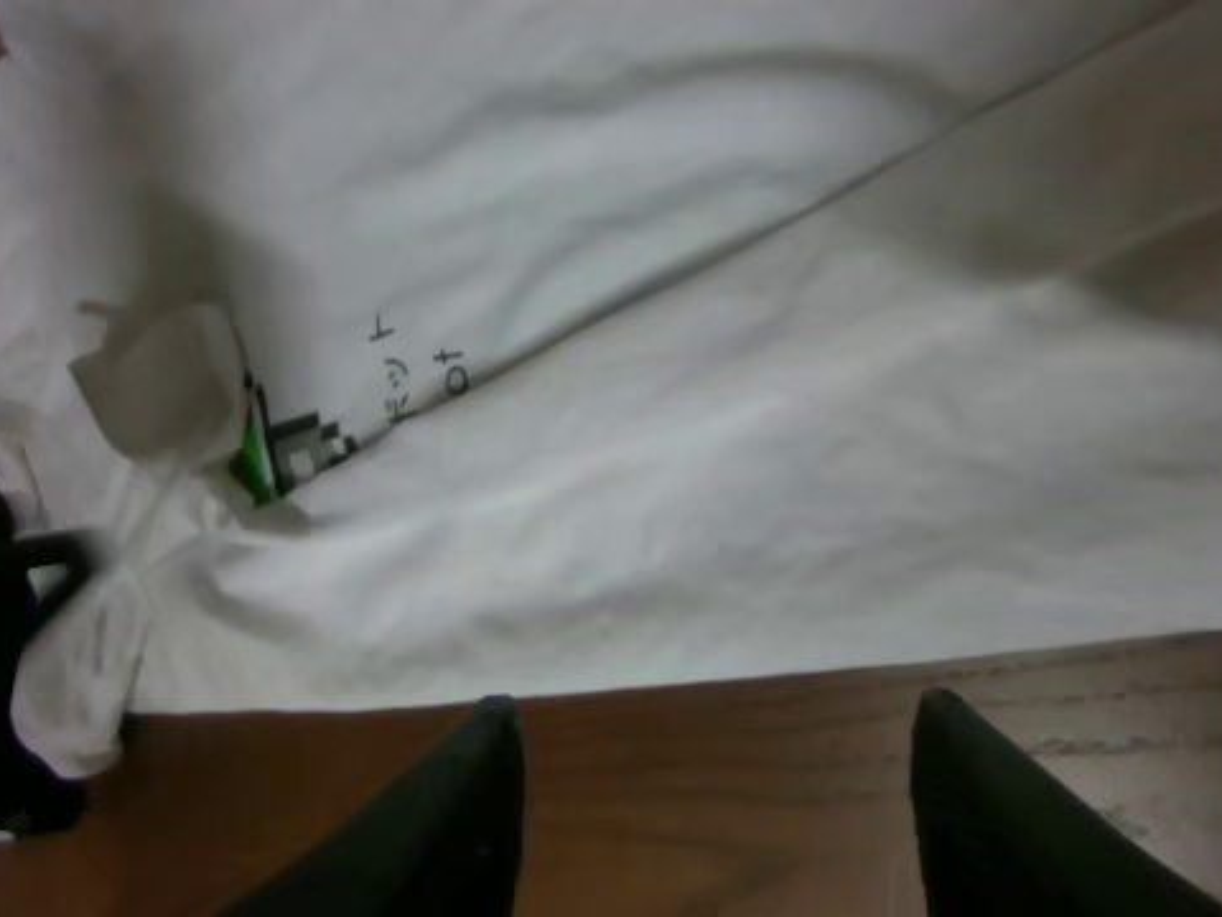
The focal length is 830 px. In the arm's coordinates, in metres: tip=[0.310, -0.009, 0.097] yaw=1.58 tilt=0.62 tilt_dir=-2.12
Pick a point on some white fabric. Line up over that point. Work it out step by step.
White fabric: pixel (1093, 393)
Going straight down, the gripper lands at: (964, 563)
Gap right in the picture: about 0.024 m
Gap up in the picture: about 0.039 m
Picture right, in the arm's axes = (cos(yaw), sin(yaw)) = (cos(1.58), sin(1.58)) = (-0.009, 1.000)
Picture up, in the arm's axes = (-sin(yaw), cos(yaw)) = (-1.000, -0.009)
Move = gap right * picture right + gap up * picture up = 0.024 * (-0.009, 1.000) + 0.039 * (-1.000, -0.009) = (-0.039, 0.024) m
Goal = tip + move = (0.310, -0.009) + (-0.039, 0.024) = (0.271, 0.015) m
Distance to move = sqrt((-0.039)^2 + 0.024^2) = 0.046 m
Already lined up (within 0.02 m)? 0.046 >= 0.02, so no
